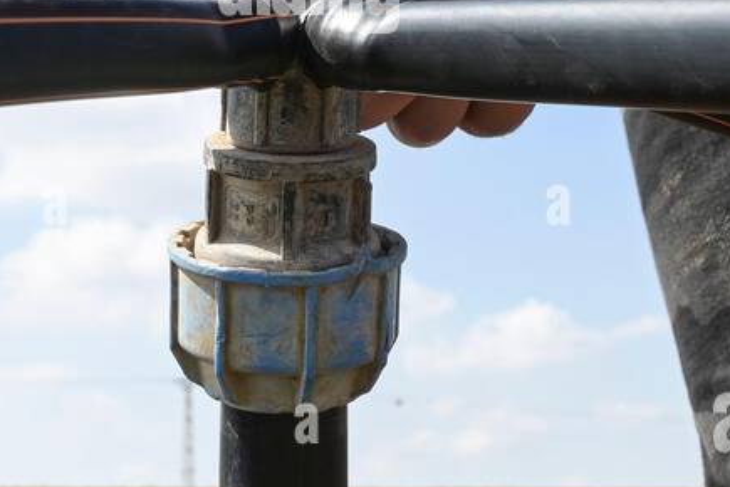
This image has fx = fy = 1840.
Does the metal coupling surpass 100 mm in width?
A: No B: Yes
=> A
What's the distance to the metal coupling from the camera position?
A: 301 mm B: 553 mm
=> B
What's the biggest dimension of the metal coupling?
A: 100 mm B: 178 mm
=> A
